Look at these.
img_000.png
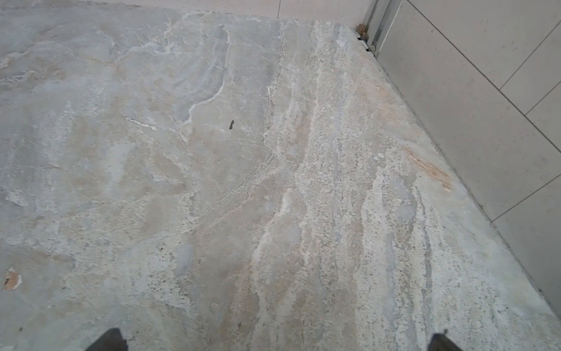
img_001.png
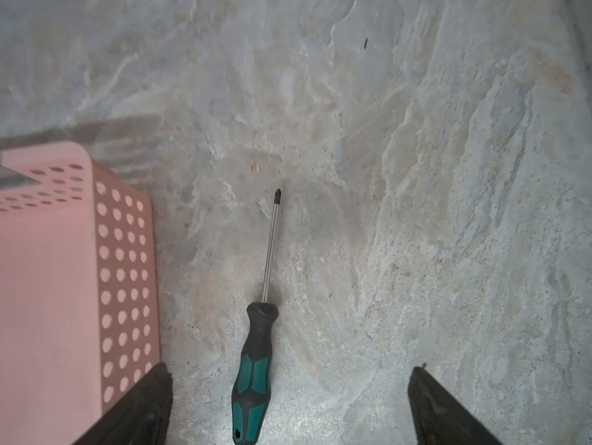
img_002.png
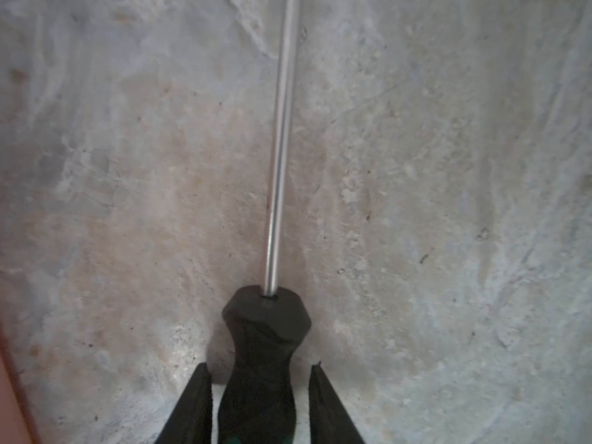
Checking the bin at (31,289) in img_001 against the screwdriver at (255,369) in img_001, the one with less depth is the screwdriver.
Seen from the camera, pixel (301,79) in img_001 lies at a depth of 269 mm.
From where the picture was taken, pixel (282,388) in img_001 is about 222 mm away.
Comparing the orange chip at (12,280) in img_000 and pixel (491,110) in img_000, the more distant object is pixel (491,110) in img_000.
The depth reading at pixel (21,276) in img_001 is 251 mm.
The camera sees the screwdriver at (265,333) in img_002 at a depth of 77 mm.
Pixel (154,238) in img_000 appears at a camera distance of 176 mm.
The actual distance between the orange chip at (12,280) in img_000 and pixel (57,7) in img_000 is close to 290 mm.
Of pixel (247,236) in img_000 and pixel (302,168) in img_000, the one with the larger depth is pixel (302,168) in img_000.
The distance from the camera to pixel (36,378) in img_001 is 236 mm.
